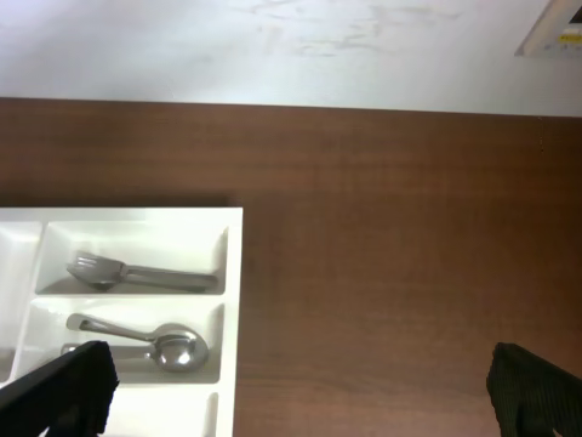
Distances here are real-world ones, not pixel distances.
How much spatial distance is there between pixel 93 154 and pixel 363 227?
429 mm

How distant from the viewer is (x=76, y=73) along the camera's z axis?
0.596m

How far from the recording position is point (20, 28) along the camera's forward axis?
52.0 cm

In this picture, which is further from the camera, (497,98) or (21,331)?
(497,98)

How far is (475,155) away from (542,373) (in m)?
0.602

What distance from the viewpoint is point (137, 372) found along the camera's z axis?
1.626 ft

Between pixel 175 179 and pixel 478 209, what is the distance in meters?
0.456

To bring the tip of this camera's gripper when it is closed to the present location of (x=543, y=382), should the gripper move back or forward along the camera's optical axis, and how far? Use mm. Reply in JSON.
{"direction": "back", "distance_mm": 22}

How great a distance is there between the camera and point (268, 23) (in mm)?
495

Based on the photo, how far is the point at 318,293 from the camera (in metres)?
0.536

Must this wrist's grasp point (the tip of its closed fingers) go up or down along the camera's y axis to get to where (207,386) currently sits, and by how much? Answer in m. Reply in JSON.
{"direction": "down", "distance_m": 0.156}

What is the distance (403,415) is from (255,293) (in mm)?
241

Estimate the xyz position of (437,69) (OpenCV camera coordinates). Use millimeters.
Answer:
(208, -212, 555)

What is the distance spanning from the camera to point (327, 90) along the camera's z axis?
0.608 meters

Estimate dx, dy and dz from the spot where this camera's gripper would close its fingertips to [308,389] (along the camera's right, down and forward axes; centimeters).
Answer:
(2.1, 17.9, 39.9)

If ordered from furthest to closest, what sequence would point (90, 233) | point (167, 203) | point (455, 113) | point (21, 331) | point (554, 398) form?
point (455, 113), point (167, 203), point (90, 233), point (21, 331), point (554, 398)

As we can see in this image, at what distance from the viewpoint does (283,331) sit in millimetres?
518

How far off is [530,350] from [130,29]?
2.204 ft

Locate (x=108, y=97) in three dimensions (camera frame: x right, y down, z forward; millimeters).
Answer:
(-299, -198, 645)

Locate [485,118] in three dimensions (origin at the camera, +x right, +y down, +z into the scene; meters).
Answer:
(0.318, -0.164, 0.635)

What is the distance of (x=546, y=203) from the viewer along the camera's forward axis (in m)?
0.582

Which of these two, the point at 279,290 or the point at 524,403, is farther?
the point at 279,290

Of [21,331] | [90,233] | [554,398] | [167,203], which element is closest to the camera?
[554,398]

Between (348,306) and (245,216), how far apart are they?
194mm

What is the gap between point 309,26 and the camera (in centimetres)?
49.5

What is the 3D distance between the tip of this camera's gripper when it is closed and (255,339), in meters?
0.441
